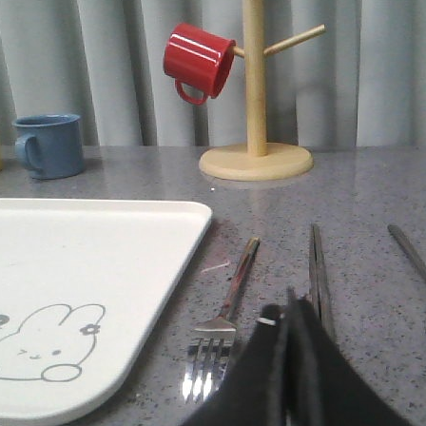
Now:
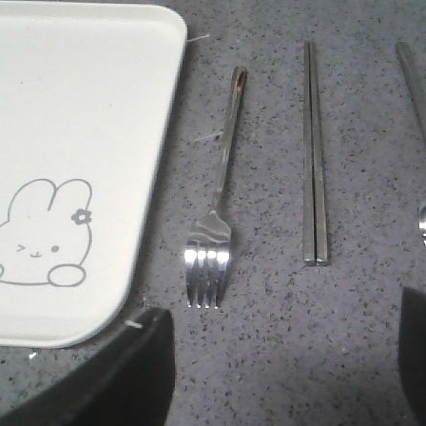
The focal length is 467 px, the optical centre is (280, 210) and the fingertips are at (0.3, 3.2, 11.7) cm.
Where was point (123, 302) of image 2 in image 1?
[111, 393]
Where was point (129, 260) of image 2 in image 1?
[127, 359]
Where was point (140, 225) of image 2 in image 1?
[144, 334]
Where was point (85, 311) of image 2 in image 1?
[71, 400]
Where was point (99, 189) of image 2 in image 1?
[112, 311]
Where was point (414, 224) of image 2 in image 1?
[423, 339]
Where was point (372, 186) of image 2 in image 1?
[377, 311]
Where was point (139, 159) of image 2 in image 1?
[155, 291]
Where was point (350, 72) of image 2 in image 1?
[350, 242]
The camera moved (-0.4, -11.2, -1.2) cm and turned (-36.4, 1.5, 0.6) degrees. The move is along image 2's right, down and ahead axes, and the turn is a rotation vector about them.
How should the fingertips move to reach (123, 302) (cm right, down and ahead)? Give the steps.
Same point in image 1: (111, 393)
Lens distortion: small
With the camera's turn undone = (111, 393) rotated by (36.4, -1.5, -0.6) degrees = (104, 87)
Disparity in y = 87 - 302 = -215 px
Pixels from centre = 87 - 210 = -123 px
Depth = (focal length × move down - pixels from centre × move ahead) / disparity = (467 × (-11.2) - (-123) × (-1.2)) / (-215) = (-5230.4 - 147.6) / (-215) = -5378 / (-215) = 25.0 cm
Right of the camera = (x - centre x) × depth / focal length = (123 - 280) × 25.0 / 467 = -8.4 cm
Down from the camera = (y - centre y) × depth / focal length = (302 - 210) × 25.0 / 467 = 4.9 cm
From the fingertips = (right, down, depth) - fingertips = (-8.4, 4.9, 25.0) - (0.3, 3.2, 11.7) = (-8.7, 1.7, 13.3) cm
Is that point where the fingertips would close? no
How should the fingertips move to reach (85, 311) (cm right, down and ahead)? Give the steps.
Same point in image 1: (71, 400)
Lens distortion: small
With the camera's turn undone = (71, 400) rotated by (36.4, -1.5, -0.6) degrees = (66, 94)
Disparity in y = 94 - 311 = -217 px
Pixels from centre = 94 - 210 = -116 px
Depth = (focal length × move down - pixels from centre × move ahead) / disparity = (467 × (-11.2) - (-116) × (-1.2)) / (-217) = (-5230.4 - 139.2) / (-217) = -5369.6 / (-217) = 24.7 cm
Right of the camera = (x - centre x) × depth / focal length = (85 - 280) × 24.7 / 467 = -10.3 cm
Down from the camera = (y - centre y) × depth / focal length = (311 - 210) × 24.7 / 467 = 5.3 cm
From the fingertips = (right, down, depth) - fingertips = (-10.3, 5.3, 24.7) - (0.3, 3.2, 11.7) = (-10.6, 2.1, 13.0) cm
Is that point where the fingertips would close? no
